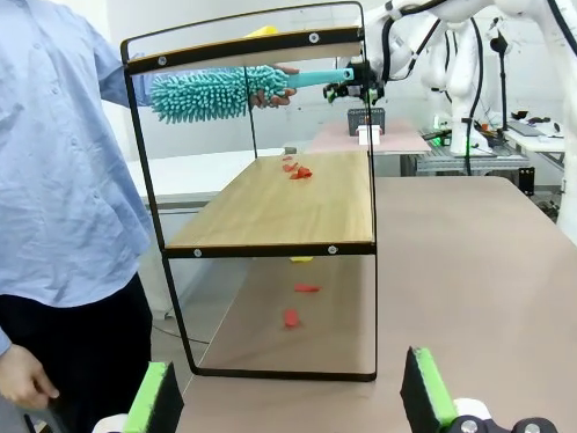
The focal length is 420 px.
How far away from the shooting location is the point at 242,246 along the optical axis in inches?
14.89

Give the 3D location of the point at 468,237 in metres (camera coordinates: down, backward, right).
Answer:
(0.034, -0.704, 0.324)

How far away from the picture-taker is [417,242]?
0.709 meters

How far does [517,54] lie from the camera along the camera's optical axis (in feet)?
9.639

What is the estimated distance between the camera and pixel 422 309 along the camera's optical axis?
51.6cm

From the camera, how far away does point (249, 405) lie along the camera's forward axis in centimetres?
39.0

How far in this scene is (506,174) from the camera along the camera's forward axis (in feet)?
6.484

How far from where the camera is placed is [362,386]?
0.401m

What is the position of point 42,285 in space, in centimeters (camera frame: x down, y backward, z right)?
(9.4, -52.6, -35.6)

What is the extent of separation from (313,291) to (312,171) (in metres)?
0.172

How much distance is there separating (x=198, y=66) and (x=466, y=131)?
1748 mm

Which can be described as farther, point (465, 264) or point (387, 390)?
point (465, 264)

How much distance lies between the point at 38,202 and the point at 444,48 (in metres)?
2.622

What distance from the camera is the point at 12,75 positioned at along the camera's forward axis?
468mm

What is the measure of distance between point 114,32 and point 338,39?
72.79 inches

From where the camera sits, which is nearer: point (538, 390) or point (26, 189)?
point (538, 390)

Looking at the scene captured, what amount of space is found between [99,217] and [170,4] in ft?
7.270

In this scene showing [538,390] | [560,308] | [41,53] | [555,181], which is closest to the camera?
[538,390]

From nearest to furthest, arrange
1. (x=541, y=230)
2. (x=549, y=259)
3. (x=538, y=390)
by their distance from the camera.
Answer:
(x=538, y=390) < (x=549, y=259) < (x=541, y=230)

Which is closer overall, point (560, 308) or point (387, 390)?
point (387, 390)

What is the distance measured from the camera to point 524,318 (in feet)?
1.523

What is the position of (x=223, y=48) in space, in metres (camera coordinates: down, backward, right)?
(-0.139, -0.322, -0.052)

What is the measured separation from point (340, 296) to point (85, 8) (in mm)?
1892
